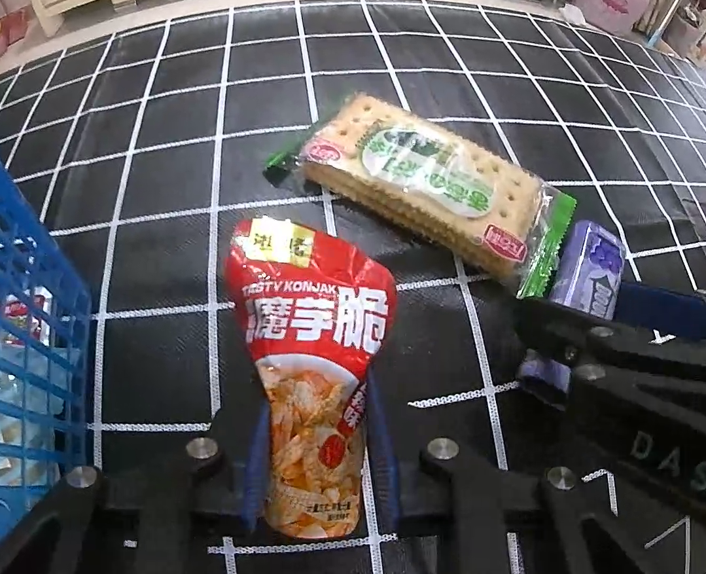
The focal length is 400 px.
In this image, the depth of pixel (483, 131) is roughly 199 mm.
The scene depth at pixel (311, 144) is 170 mm.
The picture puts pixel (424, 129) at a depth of 175 mm.
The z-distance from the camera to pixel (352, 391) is 108 mm.
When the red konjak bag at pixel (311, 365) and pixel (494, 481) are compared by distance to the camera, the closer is pixel (494, 481).
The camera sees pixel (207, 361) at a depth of 141 mm.
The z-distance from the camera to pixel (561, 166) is 194 mm.
